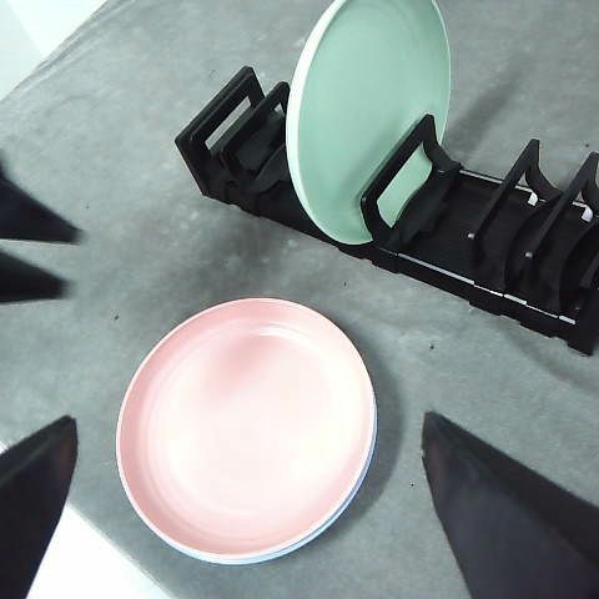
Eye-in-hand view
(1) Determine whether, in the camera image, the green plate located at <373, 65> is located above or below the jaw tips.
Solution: above
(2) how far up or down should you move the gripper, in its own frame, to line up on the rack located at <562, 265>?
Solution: 0.056 meters down
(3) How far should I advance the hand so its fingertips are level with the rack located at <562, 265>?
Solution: approx. 0.291 meters
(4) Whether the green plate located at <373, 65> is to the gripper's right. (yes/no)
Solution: yes
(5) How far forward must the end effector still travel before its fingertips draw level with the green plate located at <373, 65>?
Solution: approx. 0.372 meters
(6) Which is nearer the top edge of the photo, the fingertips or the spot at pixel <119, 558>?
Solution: the fingertips
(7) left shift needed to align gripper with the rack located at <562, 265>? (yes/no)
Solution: no
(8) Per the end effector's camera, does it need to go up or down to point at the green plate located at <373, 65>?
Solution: up
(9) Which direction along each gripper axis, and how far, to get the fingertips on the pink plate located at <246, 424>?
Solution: 0.003 meters left, 0.181 meters down and 0.272 meters forward
